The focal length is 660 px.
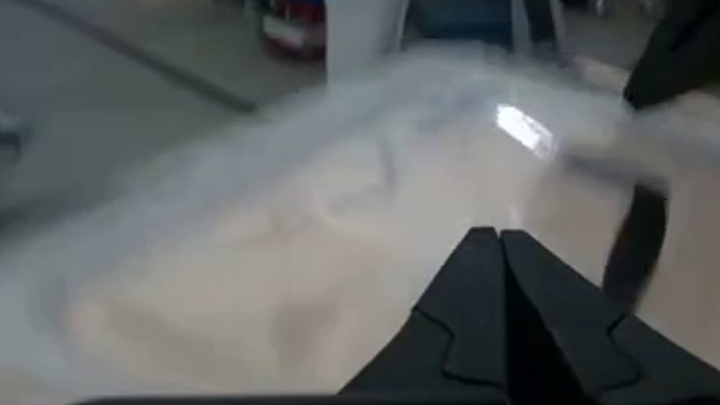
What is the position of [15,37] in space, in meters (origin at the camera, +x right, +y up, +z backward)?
(-1.597, 0.778, -3.222)

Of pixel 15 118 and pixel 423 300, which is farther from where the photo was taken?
pixel 15 118

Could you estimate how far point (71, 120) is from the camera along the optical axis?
2489 mm

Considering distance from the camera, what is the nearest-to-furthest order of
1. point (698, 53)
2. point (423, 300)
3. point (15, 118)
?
1. point (423, 300)
2. point (698, 53)
3. point (15, 118)

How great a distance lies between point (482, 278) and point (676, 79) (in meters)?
0.210

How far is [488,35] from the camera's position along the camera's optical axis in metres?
2.101

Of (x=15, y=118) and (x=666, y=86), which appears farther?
(x=15, y=118)

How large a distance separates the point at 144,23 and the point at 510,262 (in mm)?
3789

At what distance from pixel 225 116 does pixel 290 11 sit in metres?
0.929

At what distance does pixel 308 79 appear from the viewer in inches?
117.55

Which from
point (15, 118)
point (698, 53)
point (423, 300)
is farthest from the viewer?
point (15, 118)

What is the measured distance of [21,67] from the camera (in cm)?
289.6

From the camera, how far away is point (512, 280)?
8.5 centimetres

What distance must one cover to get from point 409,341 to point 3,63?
3.283 meters

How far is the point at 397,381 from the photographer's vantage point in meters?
0.062

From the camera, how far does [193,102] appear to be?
269.9cm

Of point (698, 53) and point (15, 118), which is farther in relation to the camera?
point (15, 118)

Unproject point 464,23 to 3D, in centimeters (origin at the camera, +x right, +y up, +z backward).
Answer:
(34.5, 59.1, -210.2)

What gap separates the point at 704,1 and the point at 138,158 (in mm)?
2174

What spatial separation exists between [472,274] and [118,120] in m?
2.600

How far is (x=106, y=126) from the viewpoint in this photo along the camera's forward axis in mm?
2453

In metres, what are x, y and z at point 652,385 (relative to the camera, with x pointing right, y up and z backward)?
(0.026, -0.017, -0.058)

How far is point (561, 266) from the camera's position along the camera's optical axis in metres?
0.087
